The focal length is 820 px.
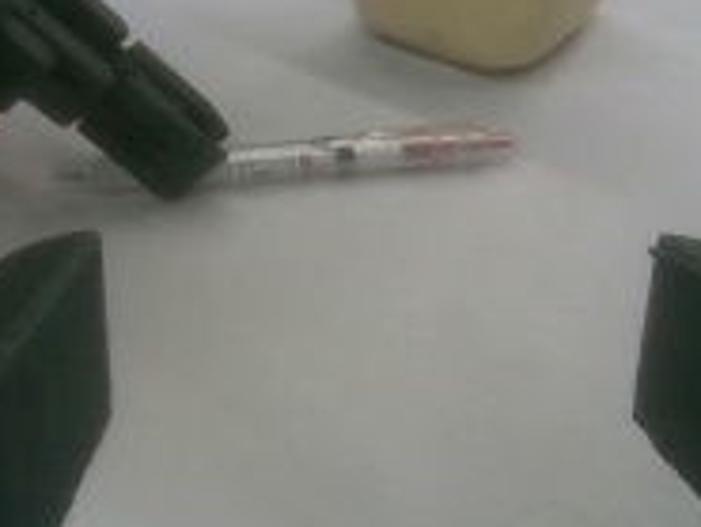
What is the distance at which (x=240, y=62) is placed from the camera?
316mm

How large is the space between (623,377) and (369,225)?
0.272ft

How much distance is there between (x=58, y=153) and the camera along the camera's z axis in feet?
0.896

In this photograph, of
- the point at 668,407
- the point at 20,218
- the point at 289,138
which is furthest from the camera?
the point at 289,138

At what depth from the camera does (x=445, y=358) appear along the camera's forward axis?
0.693 feet

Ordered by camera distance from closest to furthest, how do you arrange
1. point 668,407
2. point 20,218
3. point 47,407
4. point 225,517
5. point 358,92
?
point 47,407, point 668,407, point 225,517, point 20,218, point 358,92

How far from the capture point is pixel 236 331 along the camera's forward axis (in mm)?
218

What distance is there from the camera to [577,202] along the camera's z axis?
10.05 inches

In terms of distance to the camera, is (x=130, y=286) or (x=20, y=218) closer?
(x=130, y=286)

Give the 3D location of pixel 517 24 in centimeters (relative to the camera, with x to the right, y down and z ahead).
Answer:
(5.7, -8.2, 28.4)

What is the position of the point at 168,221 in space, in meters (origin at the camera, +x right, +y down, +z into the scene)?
(-0.056, -0.013, 0.249)

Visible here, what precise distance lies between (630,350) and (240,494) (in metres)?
0.104

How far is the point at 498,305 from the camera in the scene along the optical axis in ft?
0.738

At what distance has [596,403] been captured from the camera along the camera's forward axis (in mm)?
202

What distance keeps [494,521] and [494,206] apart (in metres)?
0.105

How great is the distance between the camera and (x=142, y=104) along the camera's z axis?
227 mm

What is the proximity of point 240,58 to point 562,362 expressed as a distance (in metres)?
0.178

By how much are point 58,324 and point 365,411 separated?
0.126m

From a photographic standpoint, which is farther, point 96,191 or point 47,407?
point 96,191

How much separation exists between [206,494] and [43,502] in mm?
110

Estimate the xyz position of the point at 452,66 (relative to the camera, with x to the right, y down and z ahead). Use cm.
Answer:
(3.8, -7.5, 31.2)

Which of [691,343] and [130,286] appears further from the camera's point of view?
[130,286]

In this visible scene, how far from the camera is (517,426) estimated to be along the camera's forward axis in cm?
19.7
